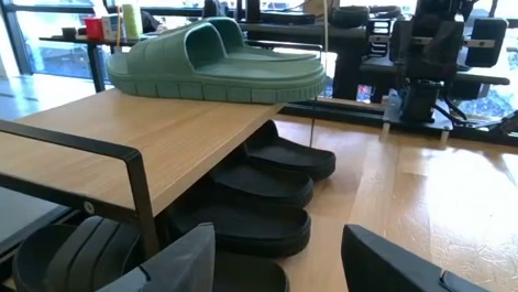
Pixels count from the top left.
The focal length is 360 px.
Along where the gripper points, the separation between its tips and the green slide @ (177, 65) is 0.285 meters.
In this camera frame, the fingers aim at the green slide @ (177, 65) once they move up.
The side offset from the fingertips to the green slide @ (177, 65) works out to 0.084 meters to the left.
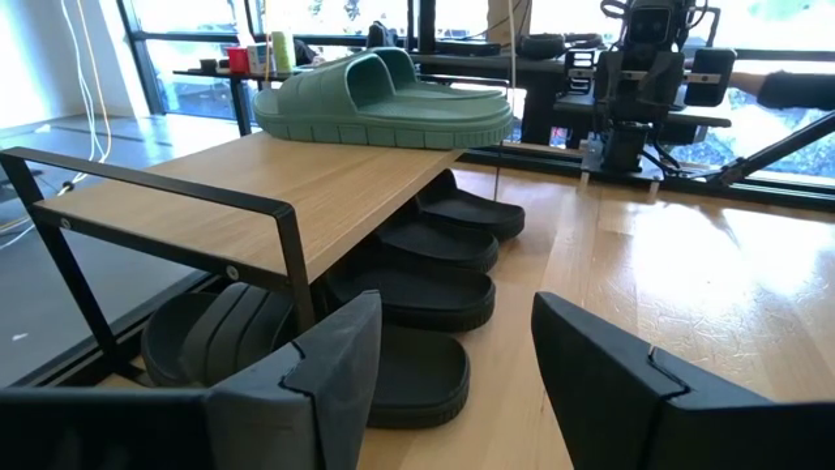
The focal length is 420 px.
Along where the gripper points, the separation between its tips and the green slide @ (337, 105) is 0.285 meters.
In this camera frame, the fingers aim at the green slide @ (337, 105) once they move up.
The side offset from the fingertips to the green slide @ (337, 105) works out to 0.084 meters to the left.
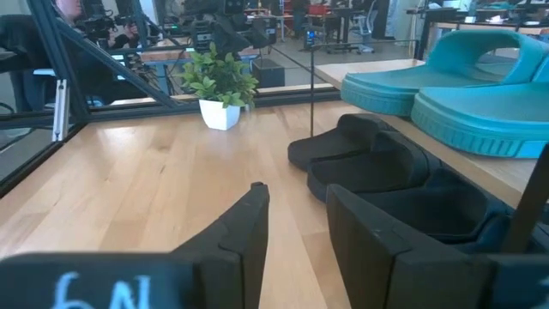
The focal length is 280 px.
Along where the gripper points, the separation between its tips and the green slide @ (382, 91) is 0.148 meters.
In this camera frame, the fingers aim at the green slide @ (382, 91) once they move up.
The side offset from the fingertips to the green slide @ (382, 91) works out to 0.082 meters to the right.
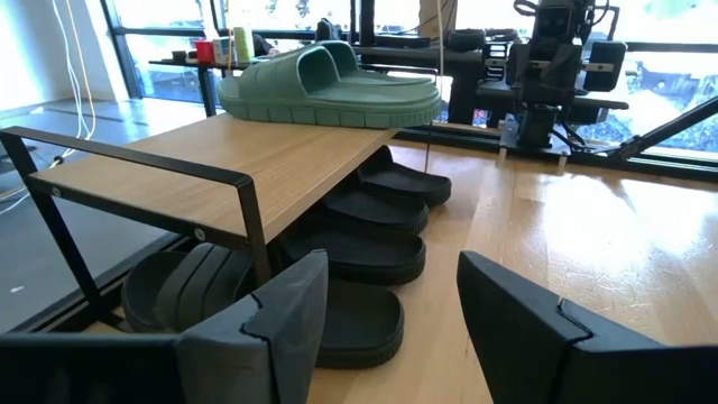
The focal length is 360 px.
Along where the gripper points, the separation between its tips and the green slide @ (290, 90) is 0.285 meters.
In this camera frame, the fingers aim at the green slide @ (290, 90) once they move up.
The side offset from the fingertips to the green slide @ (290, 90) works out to 0.084 meters to the left.
